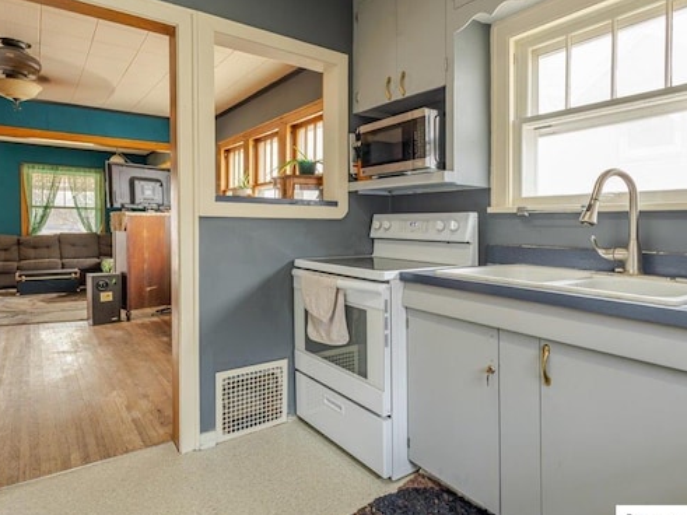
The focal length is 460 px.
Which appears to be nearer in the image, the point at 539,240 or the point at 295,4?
the point at 539,240

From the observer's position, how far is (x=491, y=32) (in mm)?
2229

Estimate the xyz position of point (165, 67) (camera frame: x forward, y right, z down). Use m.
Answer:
(4.37, -1.72, -1.83)

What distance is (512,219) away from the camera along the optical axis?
2.19 m

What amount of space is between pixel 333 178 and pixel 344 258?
0.49 meters

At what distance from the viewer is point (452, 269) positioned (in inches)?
82.4

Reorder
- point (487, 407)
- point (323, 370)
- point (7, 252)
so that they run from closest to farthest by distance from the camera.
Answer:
1. point (487, 407)
2. point (323, 370)
3. point (7, 252)

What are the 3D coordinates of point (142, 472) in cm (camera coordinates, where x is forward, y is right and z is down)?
(206, -91, 97)

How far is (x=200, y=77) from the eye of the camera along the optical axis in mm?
2226

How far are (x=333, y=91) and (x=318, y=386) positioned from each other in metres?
1.72

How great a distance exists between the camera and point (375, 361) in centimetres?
197

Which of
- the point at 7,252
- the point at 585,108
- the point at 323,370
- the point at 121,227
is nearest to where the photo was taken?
the point at 585,108

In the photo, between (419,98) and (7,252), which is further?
(7,252)

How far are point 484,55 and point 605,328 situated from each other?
155cm

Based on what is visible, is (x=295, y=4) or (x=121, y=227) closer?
(x=295, y=4)

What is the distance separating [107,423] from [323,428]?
122 cm

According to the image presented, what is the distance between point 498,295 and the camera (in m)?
1.56

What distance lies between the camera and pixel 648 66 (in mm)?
1771

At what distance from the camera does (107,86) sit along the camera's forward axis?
488cm

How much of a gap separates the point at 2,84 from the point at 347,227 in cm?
339

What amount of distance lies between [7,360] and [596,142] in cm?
431

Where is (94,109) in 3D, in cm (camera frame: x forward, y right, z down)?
(585, -323, -191)

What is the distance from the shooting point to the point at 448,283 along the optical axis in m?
1.75
